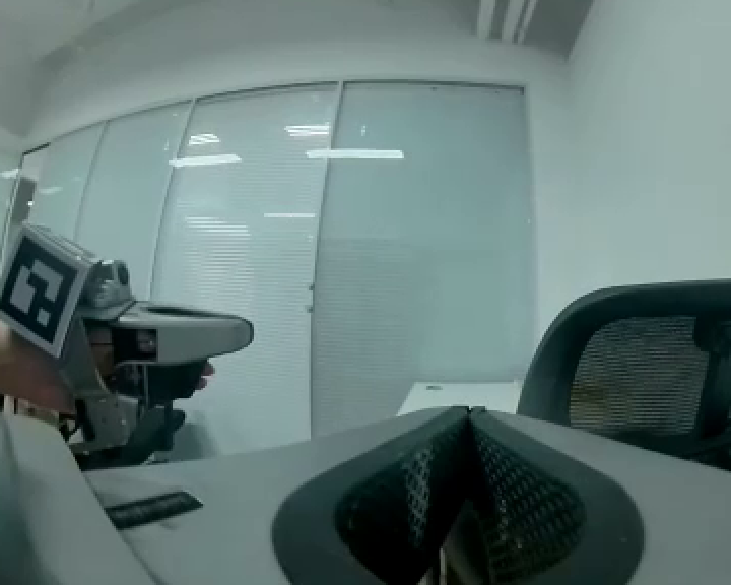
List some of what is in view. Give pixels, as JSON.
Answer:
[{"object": "backrest", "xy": [679, 360]}]

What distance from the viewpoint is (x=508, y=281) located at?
4.358ft

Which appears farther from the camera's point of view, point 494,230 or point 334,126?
point 334,126

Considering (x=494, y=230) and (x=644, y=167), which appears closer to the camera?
(x=644, y=167)

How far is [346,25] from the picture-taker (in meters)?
1.577

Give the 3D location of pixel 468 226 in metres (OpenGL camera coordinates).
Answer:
(0.476, 0.312, -1.379)

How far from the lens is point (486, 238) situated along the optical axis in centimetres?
135.6

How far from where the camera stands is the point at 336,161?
5.120 ft

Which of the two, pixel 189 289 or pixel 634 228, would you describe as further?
pixel 189 289

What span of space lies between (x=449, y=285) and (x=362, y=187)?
2.147 feet

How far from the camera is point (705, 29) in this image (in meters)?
0.278

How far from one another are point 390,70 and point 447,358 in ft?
5.238

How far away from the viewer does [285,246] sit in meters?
1.612

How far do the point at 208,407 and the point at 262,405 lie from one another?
0.361 metres

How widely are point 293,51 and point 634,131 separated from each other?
197.6 cm

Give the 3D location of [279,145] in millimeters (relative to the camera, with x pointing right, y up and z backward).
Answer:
(-516, 790, -1654)

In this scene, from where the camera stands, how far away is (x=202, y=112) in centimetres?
182.7

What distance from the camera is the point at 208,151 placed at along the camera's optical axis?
1.788 m
